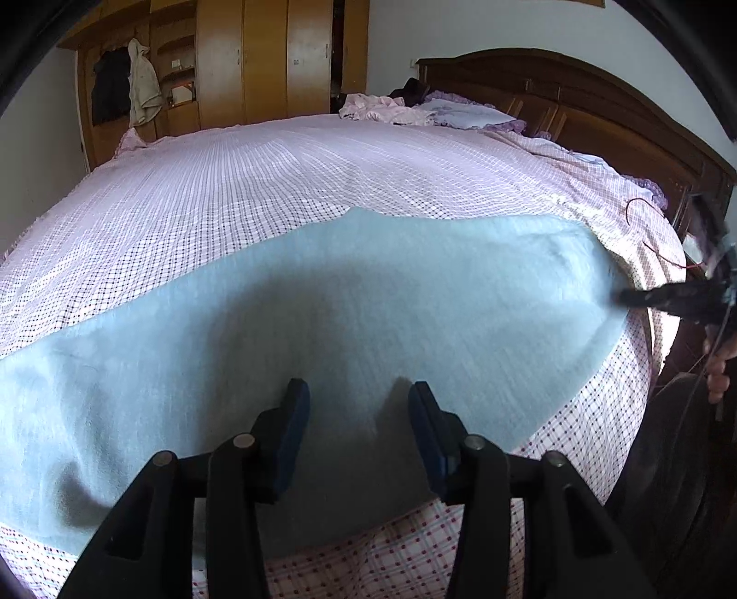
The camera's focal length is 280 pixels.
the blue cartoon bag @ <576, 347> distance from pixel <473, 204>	Not found.
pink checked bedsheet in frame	True.
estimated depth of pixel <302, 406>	10 cm.
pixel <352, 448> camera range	10 cm.
